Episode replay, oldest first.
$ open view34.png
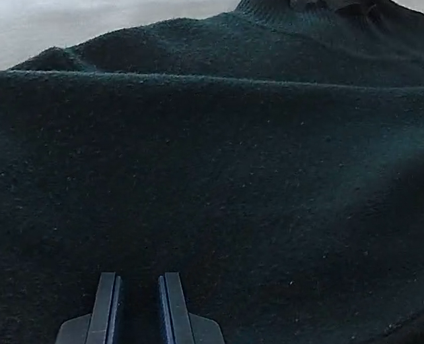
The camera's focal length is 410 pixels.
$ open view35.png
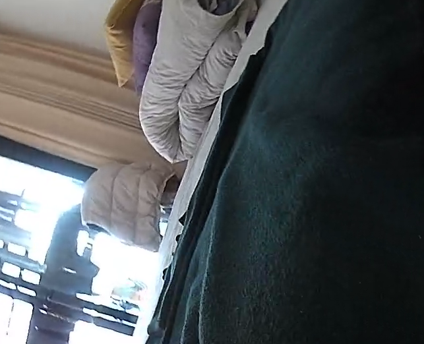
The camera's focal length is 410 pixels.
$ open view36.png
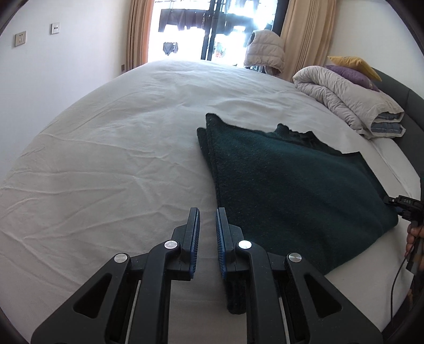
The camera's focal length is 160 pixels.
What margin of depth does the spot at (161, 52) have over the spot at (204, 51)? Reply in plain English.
31.0 in more distance.
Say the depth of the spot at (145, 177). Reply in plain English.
Approximately 7.1 in.
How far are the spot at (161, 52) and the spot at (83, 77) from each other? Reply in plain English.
Best guess: 95.3 in.
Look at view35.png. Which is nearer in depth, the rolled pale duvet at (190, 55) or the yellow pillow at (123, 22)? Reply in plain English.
The rolled pale duvet is nearer the lens.
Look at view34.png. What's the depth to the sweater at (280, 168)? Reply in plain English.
Roughly 6.3 in from the viewpoint.
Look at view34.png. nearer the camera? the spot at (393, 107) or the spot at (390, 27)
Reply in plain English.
It looks like the spot at (393, 107) is nearer.
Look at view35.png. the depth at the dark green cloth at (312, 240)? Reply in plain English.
Roughly 6.6 in.
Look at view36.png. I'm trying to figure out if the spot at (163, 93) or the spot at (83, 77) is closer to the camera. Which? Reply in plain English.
The spot at (163, 93) is closer to the camera.
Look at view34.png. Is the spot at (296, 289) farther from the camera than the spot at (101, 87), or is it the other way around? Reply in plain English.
The spot at (101, 87) is farther.
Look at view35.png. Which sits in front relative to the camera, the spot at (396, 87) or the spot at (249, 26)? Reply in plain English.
That's the spot at (396, 87).
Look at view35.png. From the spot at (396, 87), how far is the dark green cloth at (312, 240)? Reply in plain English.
Approximately 3.2 in.
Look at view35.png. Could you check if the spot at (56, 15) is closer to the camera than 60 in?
No
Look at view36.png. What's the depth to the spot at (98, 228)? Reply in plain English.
Somewhere near 4.8 in.
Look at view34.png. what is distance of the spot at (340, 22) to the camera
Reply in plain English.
Somewhere near 10.2 in.
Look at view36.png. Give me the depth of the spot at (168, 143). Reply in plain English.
About 9.1 in from the camera.
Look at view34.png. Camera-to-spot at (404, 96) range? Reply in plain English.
8.0 in.
